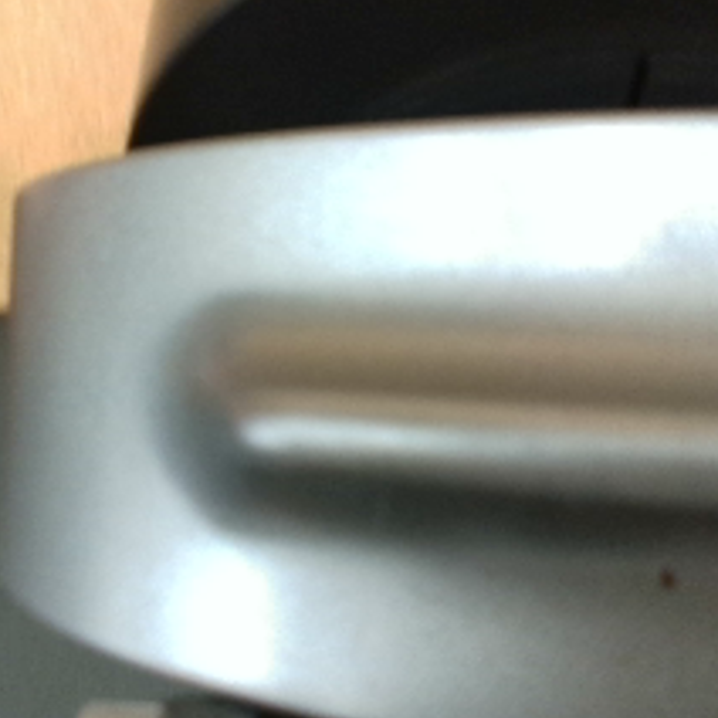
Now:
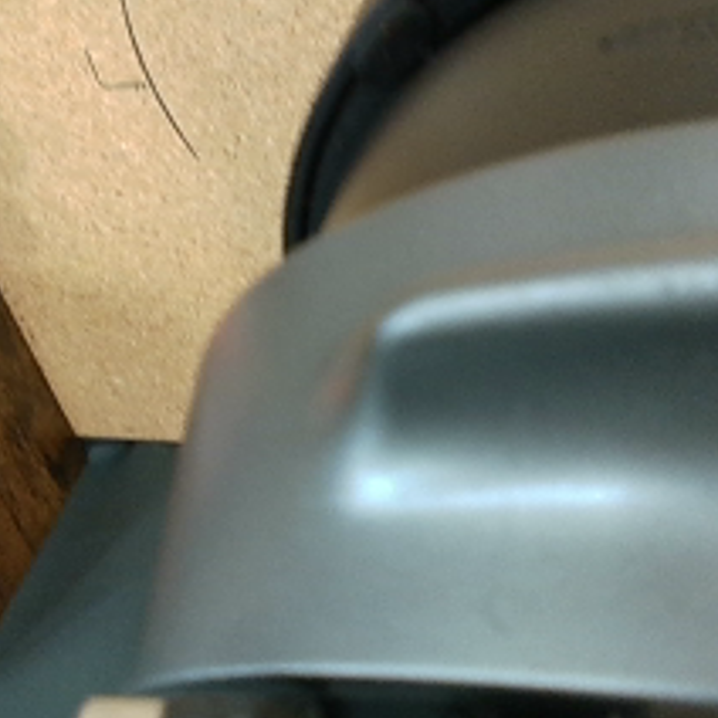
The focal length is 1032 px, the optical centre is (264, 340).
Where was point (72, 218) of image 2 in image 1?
out of view
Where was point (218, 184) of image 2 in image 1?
[46, 14]
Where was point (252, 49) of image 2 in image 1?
out of view
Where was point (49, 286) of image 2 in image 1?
out of view
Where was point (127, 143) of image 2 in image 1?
out of view
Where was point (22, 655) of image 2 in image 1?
out of view
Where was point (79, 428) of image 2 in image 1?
out of view
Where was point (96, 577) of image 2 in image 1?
out of view
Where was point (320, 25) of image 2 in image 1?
out of view
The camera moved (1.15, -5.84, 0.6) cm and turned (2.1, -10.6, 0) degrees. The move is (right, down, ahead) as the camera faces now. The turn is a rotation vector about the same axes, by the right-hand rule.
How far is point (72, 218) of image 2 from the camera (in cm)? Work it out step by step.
Match in image 1: out of view, so can't triangulate
Depth by eye: about 52.5 cm
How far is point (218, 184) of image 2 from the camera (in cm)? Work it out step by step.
Match in image 1: (46, 14)
Lens distortion: small
Corrected for the turn = (46, 14) rotated by (-2.1, 10.6, 0) degrees = (241, 62)
Disparity in y = 62 - 184 = -122 px
Pixels from centre = 62 - 340 = -278 px
Depth = (focal length * move down - pixels from centre * move ahead) / disparity = (1032 * (-5.84) - (-278) * 0.6) / (-122) = (-6026.88 - (-166.8)) / (-122) = -5860.08 / (-122) = 48.0 cm
